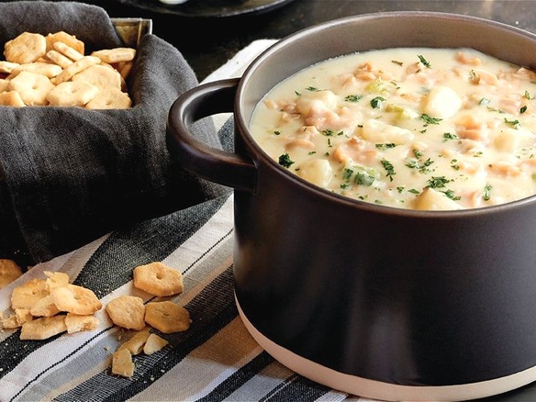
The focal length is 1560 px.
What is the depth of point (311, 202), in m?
0.672
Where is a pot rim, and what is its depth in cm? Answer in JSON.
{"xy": [409, 212], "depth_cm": 65.5}
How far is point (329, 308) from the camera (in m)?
0.701
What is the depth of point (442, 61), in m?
0.797
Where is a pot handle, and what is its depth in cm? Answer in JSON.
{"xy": [200, 150], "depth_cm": 69.8}
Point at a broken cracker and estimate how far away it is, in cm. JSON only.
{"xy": [75, 299], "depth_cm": 76.4}
